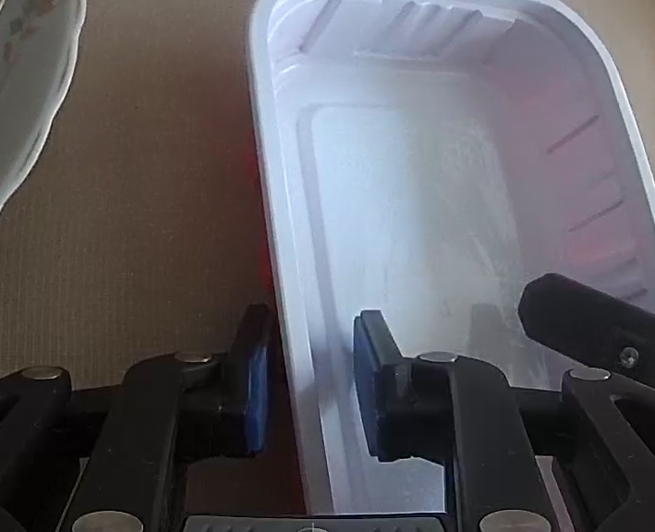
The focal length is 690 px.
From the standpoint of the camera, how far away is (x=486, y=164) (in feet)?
0.595

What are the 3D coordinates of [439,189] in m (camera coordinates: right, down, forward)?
(0.029, -0.019, 0.175)

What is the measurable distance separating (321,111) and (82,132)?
60 millimetres

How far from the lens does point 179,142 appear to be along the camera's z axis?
0.165 m

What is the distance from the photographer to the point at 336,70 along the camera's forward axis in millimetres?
176

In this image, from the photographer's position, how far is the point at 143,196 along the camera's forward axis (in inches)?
6.17

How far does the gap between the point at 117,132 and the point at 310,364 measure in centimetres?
7.6

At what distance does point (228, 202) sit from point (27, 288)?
0.052 metres

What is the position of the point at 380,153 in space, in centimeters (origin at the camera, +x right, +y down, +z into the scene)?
(1.3, -2.8, 17.3)

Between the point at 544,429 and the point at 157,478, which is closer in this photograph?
the point at 157,478

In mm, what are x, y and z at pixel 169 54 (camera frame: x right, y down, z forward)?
(-42, -55, 173)

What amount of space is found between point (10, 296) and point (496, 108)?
135 mm

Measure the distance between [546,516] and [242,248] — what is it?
110 mm

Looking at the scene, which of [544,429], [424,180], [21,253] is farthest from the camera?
[424,180]

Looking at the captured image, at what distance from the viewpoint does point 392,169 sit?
172 mm

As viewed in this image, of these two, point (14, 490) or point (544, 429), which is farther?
point (544, 429)

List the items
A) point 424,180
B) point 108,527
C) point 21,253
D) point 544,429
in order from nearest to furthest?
point 108,527, point 544,429, point 21,253, point 424,180

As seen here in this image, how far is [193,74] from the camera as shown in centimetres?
17.4

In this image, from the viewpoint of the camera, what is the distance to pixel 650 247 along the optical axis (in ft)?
0.507

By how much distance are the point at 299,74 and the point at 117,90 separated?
47 millimetres

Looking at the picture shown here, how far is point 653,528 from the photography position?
6.0 centimetres

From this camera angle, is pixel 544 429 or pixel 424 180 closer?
pixel 544 429

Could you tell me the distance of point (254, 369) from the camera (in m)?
0.113
